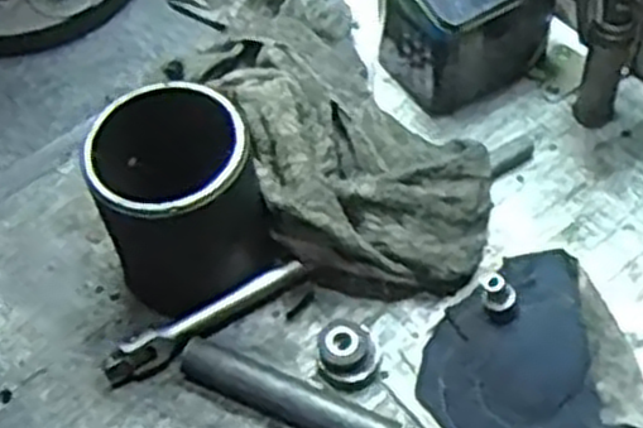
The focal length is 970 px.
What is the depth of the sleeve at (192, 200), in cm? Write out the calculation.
Opposite edges: (135, 89), (218, 298)
True size ≈ 16.2 cm
Size in pixels = √((218 - 135)² + (298 - 89)²) = 225 px
Distance = focal length × true size / size in pixels = 970 × 16.2 / 225 = 69.8 cm
